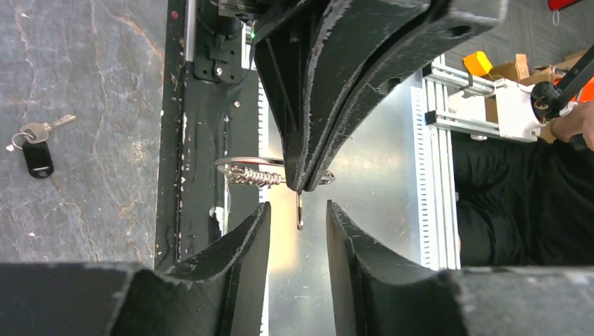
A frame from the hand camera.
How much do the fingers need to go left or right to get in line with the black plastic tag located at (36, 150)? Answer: 29.7 centimeters left
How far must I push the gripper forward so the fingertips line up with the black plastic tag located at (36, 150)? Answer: About 15.1 centimeters
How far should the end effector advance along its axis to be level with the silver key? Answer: About 17.3 centimeters
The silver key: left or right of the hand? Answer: Left
